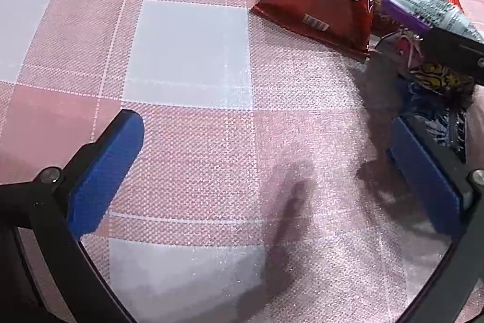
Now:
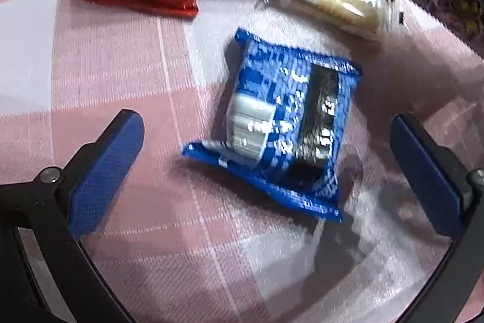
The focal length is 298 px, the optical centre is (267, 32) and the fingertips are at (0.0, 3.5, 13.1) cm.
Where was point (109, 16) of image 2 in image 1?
[299, 42]
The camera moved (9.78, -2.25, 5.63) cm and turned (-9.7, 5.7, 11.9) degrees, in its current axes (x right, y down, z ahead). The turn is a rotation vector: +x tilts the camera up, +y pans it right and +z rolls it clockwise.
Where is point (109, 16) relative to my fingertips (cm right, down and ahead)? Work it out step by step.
Match in image 1: (299, 42)
Lens distortion: too large to triangulate
Depth ≈ 16.4 cm
Right of the camera ≈ -9.7 cm
Down from the camera ≈ -1.0 cm
From the fingertips = (right, down, depth) - fingertips = (-9.7, -1.0, 16.4) - (0.0, 3.5, 13.1) = (-9.7, -4.5, 3.3) cm
If I closed now, would that point be between the fingertips? no
